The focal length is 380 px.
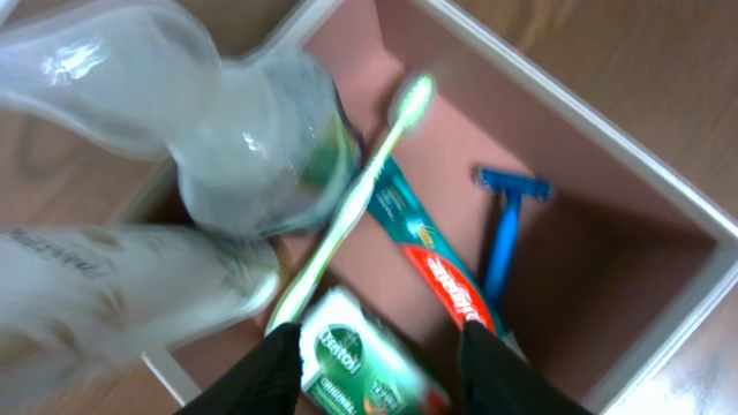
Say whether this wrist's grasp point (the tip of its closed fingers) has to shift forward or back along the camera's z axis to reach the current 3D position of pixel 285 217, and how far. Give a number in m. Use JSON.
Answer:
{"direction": "forward", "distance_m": 0.060}

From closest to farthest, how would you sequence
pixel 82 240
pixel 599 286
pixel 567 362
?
pixel 82 240 < pixel 567 362 < pixel 599 286

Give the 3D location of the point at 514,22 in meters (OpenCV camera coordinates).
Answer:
(0.092, -0.119, 0.237)

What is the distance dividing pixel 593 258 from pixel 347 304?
14.3cm

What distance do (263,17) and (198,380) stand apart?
0.762ft

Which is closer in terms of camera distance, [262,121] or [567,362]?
[262,121]

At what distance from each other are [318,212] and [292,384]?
109mm

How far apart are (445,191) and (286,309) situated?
0.394 feet

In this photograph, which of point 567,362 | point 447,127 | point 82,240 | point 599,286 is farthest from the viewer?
point 447,127

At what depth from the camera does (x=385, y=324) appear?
228 millimetres

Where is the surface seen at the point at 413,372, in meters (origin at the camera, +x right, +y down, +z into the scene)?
(0.023, 0.087, 0.198)

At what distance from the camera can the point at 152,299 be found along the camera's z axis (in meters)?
0.117

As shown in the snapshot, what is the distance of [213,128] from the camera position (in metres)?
0.105

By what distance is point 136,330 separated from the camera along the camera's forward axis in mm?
111

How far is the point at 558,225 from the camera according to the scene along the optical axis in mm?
219

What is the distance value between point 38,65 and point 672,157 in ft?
0.930

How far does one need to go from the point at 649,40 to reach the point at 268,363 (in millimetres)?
277

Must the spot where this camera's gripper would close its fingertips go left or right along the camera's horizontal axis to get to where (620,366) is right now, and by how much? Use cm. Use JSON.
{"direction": "right", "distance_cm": 9.2}

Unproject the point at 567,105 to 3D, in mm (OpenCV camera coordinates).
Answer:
(74, -39, 139)

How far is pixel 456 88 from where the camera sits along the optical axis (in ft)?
0.671

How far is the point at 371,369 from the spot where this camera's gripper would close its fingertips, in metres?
0.115

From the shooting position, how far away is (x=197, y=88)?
9.0cm

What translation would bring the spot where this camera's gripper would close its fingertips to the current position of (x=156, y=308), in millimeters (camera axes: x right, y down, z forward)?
(-67, -2, 22)

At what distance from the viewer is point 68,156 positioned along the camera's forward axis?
273mm

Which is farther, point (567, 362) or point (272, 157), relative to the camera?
point (567, 362)

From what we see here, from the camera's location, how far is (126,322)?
107 millimetres

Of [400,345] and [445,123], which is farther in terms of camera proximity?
[445,123]
